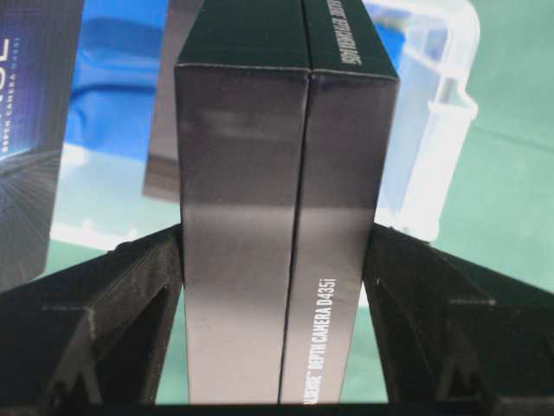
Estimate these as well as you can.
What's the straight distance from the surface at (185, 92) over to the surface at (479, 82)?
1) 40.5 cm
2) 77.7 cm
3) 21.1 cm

1) 40.5 cm

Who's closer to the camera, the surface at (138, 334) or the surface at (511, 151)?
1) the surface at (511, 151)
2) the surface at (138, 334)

2) the surface at (138, 334)

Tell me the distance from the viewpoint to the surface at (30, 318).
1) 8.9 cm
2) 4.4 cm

1) 8.9 cm

